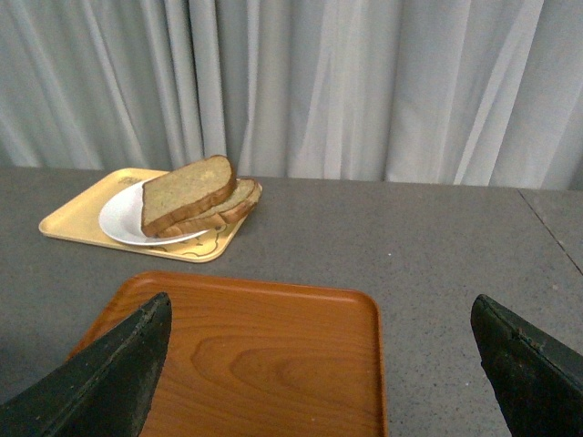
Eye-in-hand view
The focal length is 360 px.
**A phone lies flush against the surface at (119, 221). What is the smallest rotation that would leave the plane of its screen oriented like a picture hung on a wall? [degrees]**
72

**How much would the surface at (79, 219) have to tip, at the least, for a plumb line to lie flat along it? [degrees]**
89

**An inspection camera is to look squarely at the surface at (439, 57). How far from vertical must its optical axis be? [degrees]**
83

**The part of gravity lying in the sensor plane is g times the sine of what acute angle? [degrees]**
57

